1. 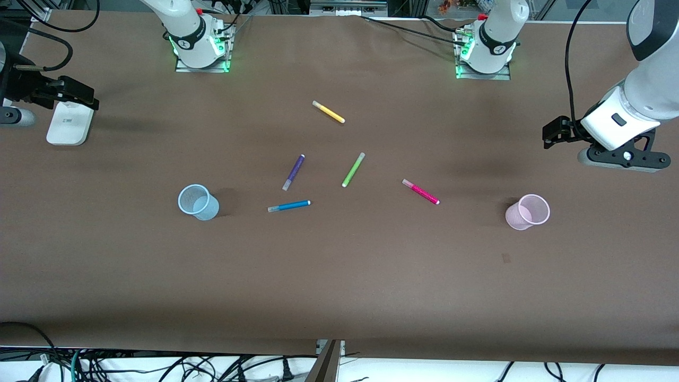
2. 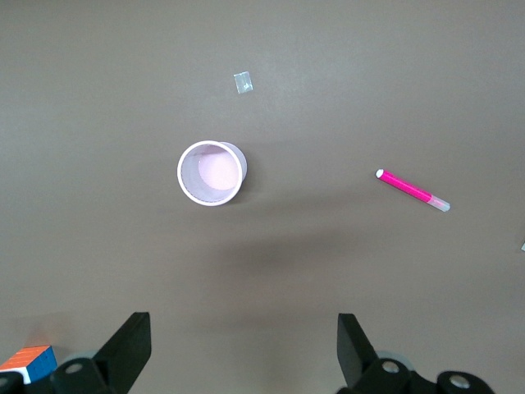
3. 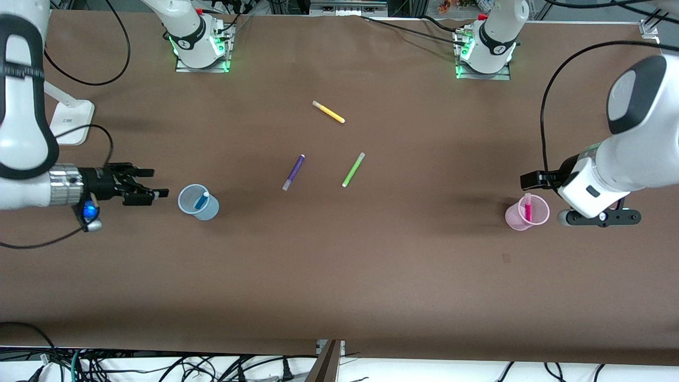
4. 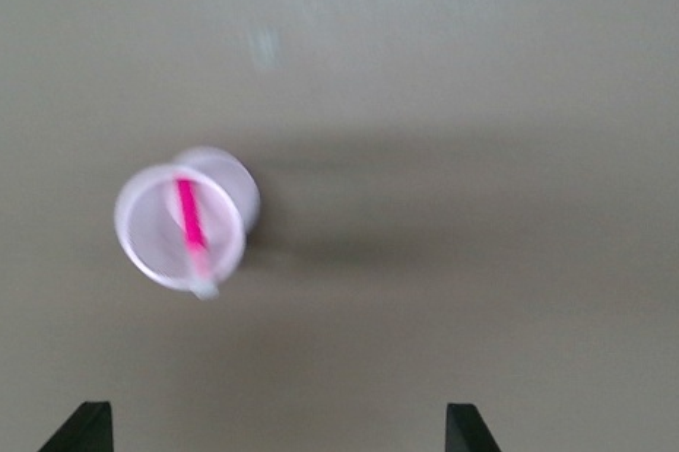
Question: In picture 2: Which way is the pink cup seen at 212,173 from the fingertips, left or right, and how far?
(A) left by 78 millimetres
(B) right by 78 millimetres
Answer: A

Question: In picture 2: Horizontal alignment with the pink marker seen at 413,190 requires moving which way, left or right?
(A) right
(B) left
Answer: A

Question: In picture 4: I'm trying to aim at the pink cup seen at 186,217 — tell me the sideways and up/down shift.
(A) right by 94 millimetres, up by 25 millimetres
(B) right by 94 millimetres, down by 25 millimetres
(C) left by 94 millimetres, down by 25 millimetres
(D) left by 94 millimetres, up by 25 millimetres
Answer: D

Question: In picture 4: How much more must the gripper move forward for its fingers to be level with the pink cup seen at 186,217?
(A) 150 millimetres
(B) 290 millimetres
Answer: B

